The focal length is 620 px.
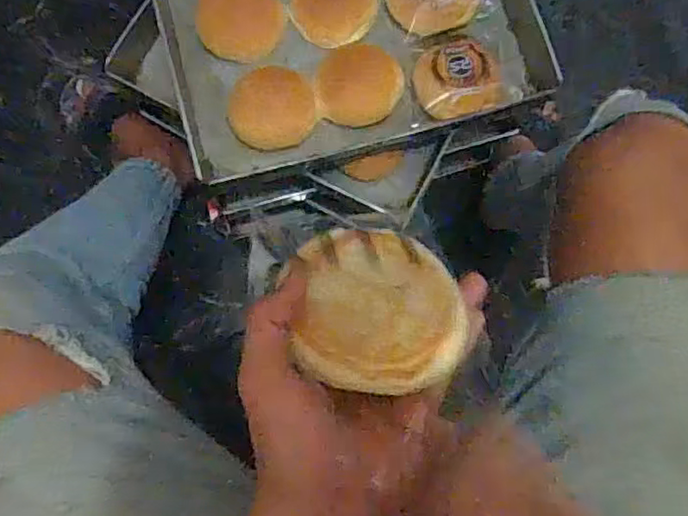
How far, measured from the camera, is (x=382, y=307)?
0.329 metres

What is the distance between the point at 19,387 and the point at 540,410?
359 mm

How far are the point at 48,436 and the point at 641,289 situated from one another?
1.352 ft

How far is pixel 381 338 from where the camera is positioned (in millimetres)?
317

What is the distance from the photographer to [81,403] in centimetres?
45.7

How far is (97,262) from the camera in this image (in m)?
0.597

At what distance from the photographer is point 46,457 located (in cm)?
43.4

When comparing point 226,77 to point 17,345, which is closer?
point 17,345

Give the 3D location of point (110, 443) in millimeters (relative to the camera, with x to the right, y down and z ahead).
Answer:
(-167, 132, 457)

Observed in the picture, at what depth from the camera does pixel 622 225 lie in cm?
47.0

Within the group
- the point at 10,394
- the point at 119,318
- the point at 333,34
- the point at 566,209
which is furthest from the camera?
the point at 333,34

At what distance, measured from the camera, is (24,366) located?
1.457 ft

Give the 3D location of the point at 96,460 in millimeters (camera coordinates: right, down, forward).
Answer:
(-173, 141, 448)

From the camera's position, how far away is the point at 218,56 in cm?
72.1

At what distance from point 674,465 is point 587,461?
0.049 metres

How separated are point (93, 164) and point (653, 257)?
2.184ft

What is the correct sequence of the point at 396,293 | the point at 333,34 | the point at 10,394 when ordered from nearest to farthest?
1. the point at 396,293
2. the point at 10,394
3. the point at 333,34

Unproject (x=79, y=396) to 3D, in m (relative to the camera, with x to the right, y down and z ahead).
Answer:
(-0.192, 0.100, 0.459)

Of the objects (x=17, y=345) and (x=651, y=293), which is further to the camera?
(x=17, y=345)

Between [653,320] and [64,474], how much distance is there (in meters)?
0.404

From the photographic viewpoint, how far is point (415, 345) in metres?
0.315

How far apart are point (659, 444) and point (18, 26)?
74.9cm

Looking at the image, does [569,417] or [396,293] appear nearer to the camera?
[396,293]
